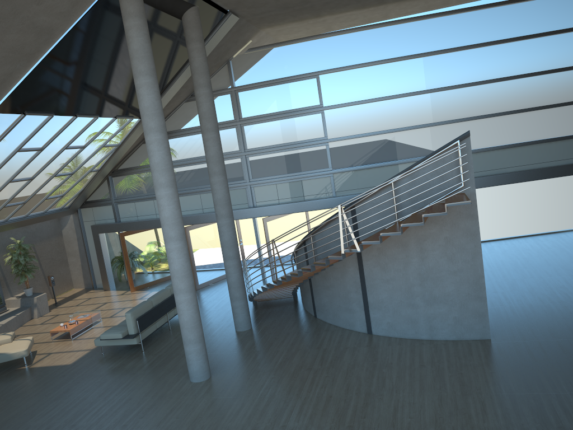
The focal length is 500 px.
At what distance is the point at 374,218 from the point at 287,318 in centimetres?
358

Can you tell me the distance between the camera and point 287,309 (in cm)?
1196

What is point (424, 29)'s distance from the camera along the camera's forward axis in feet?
43.4

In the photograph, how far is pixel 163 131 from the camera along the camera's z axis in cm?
826

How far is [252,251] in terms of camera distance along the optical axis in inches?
778

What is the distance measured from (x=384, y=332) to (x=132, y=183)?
996cm

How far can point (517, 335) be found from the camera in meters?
8.66

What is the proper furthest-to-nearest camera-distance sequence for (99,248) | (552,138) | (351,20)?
(99,248) > (351,20) > (552,138)

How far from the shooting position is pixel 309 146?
1402cm

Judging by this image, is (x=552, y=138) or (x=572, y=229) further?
(x=572, y=229)

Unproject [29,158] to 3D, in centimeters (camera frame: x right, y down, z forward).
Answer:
(-593, -130, 1145)

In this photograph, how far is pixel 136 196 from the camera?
16.0 m

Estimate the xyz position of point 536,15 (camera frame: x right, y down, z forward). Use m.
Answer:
(6.52, -5.19, 12.95)

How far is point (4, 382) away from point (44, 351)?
157 centimetres

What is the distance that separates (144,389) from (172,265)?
2.32 metres

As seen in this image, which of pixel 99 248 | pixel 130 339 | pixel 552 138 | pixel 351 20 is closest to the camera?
pixel 130 339

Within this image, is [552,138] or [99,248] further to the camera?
[99,248]

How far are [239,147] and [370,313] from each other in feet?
22.7

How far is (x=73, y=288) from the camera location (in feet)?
59.1

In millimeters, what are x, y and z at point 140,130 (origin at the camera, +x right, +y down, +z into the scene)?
(-4184, -2417, 14242)

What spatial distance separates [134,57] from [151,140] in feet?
4.43

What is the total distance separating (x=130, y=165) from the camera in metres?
15.9

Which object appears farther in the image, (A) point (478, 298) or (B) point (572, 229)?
(B) point (572, 229)
